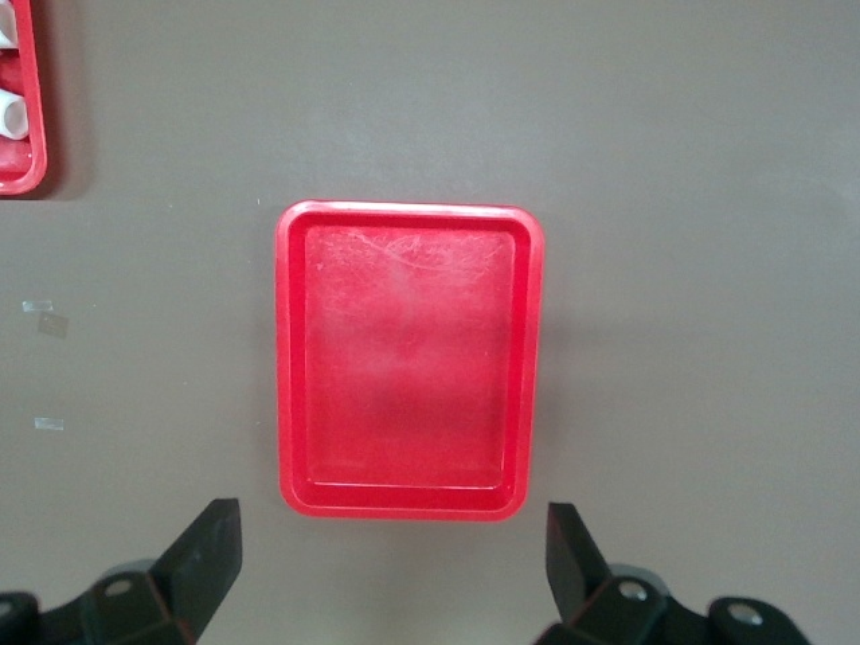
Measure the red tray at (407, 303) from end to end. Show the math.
Physical size ≈ 33.0 cm
Edge pixels: (401, 517), (411, 204)
Size in the image = √((411 - 401)² + (517 - 204)²) = 313 px
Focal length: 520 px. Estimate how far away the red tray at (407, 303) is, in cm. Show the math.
Distance from the camera = focal length · physical size / size in the image = 520 · 33.0 / 313 = 54.8 cm
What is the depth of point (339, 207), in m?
0.51
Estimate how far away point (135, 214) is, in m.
0.53
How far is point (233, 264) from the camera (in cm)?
54.4
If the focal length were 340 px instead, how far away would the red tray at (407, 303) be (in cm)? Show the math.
Distance from the camera = focal length · physical size / size in the image = 340 · 33.0 / 313 = 35.8 cm
